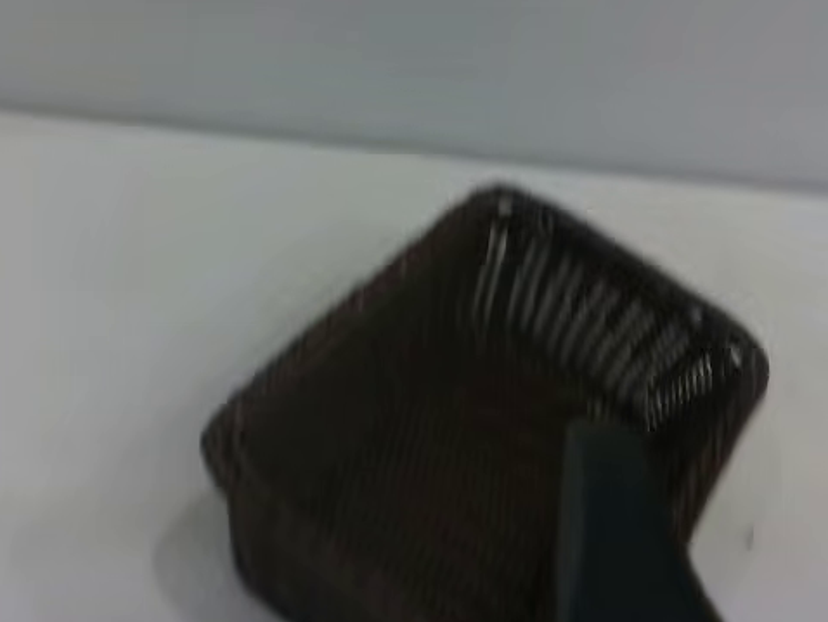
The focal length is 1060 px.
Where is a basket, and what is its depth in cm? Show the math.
Pixel: (383, 428)
Endpoints: (284, 614), (679, 284)
Size in the image = √((679 - 284)² + (614 - 284)²) = 515 px
True size ≈ 27.8 cm
Distance from the camera = focal length × true size / size in the image = 1060 × 27.8 / 515 = 57.2 cm
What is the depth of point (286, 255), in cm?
69.7
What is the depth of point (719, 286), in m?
0.78
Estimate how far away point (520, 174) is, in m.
0.83
